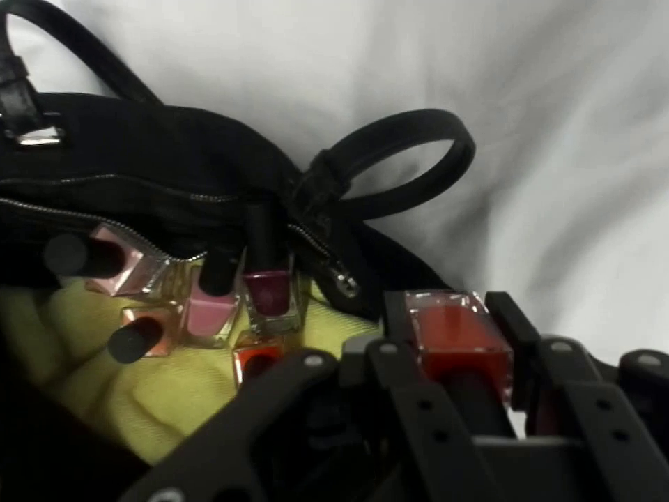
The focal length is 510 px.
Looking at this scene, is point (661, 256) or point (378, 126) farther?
point (661, 256)

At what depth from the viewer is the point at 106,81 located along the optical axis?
281 mm

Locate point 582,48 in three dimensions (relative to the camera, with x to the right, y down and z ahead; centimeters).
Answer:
(12.3, -10.1, 25.0)

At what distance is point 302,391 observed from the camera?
0.11 metres

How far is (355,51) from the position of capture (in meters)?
0.27

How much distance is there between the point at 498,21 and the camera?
25.2 centimetres

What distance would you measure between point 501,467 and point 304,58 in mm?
236

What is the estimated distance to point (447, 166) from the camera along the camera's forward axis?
0.890 feet

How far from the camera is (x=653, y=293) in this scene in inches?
11.50

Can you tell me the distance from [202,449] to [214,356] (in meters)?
0.21

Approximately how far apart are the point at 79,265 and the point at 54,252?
0.01m

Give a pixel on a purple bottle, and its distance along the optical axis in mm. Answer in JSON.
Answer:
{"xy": [270, 293], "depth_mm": 263}

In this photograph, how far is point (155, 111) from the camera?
0.22 meters

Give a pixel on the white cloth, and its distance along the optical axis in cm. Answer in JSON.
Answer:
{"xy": [603, 175], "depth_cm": 27.2}

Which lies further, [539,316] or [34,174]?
[539,316]

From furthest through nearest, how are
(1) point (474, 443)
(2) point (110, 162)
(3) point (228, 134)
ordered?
(2) point (110, 162) > (3) point (228, 134) > (1) point (474, 443)

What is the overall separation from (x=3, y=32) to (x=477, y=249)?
9.82 inches

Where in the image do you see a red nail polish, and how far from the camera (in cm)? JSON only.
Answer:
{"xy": [460, 335], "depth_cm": 13.9}

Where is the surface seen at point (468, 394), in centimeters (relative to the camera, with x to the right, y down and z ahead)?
(3.2, 3.5, 12.2)

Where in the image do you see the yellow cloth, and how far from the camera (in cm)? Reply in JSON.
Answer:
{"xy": [162, 390], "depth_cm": 30.1}

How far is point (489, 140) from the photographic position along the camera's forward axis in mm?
275

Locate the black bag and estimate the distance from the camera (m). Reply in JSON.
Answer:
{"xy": [184, 146], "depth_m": 0.227}

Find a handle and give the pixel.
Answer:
(463,150)
